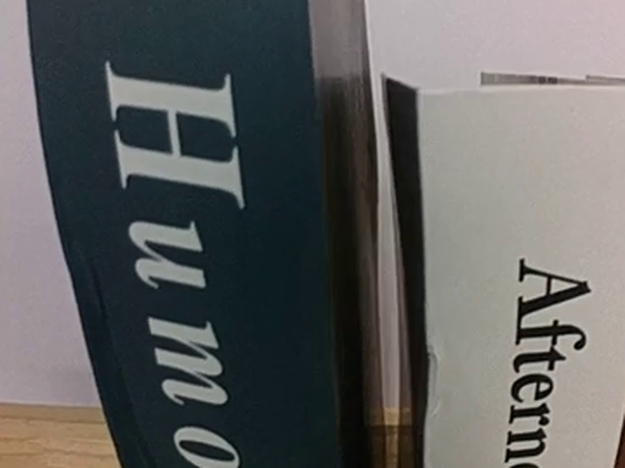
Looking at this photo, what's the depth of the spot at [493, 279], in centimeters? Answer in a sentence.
Relative to the camera, the spot at [493, 279] sits at a depth of 10.1 centimeters.
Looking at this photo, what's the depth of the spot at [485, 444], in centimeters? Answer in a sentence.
Relative to the camera, the spot at [485, 444] sits at a depth of 11.0 centimeters.
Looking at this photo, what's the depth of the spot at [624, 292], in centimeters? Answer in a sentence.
Relative to the camera, the spot at [624, 292] sits at a depth of 10.0 centimeters.
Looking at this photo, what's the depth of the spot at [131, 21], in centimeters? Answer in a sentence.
Relative to the camera, the spot at [131, 21] sits at a depth of 7.2 centimeters.
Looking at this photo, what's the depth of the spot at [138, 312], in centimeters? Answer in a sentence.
Relative to the camera, the spot at [138, 312] sits at a depth of 8.4 centimeters.
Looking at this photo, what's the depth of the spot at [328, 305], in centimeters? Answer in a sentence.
Relative to the camera, the spot at [328, 305] sits at a depth of 8.0 centimeters.
